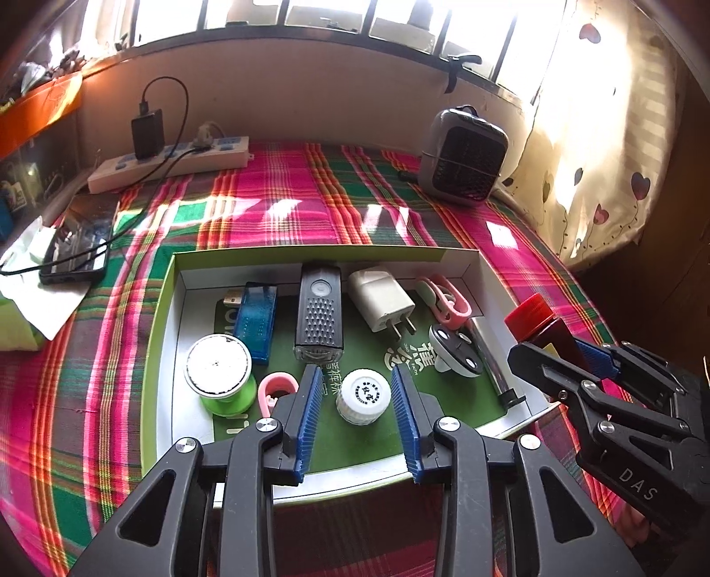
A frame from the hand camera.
- Compared with the green-and-white box at 168,310, is the green spool at 220,373 closer to the camera?
- yes
- Relative to the metal tube at 489,357, how far back does the spot at 530,256 sit (cm)?
- roughly 14.5 centimetres
- Could you estimate how far the small white bottle at 364,394 is from the camera (cm)?
- roughly 13.6 centimetres
- I'm wondering how far the small heater at 466,155 is from the metal tube at 489,357. (Unit: cm)
- roughly 27.1 centimetres
- Is the spot at 257,318 further away from the camera than the spot at 226,175?
- no
- I'm trying to figure out if the small heater at 466,155 or the spot at 491,195 is closer to the camera. Which?
- the small heater at 466,155
- Which has the larger distance to the camera, the spot at 317,429 or the spot at 325,515?
- the spot at 317,429
